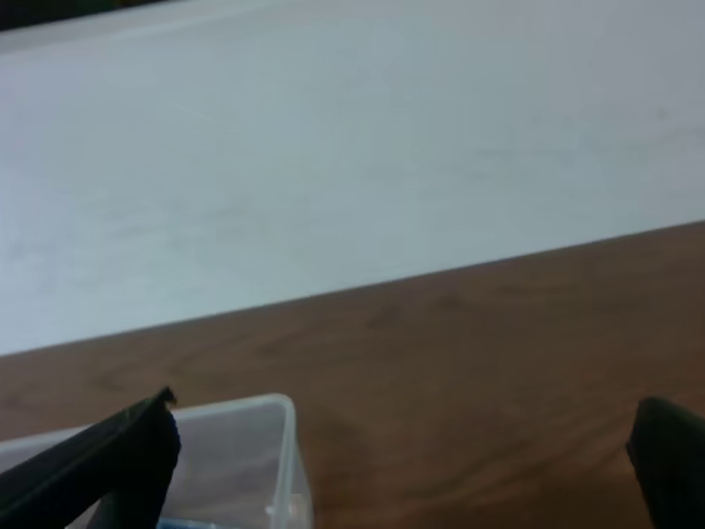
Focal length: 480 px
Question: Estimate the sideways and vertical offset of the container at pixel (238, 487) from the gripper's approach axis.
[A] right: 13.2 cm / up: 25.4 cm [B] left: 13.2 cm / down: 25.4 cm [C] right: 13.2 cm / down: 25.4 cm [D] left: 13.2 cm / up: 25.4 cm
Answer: B

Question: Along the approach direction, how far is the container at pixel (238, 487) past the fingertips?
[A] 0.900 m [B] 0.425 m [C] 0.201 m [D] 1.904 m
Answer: C

